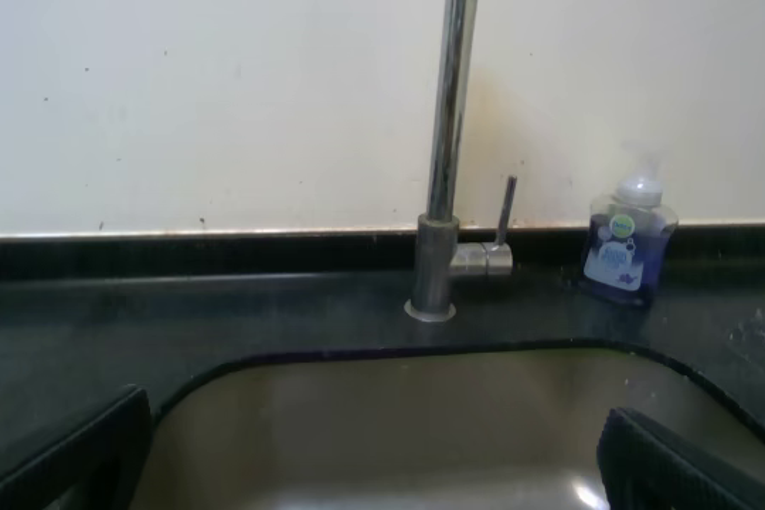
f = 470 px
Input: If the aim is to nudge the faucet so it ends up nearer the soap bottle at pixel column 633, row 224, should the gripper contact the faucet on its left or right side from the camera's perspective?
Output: left
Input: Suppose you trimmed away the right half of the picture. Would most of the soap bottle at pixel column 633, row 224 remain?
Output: no
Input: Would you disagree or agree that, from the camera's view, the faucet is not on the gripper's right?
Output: disagree
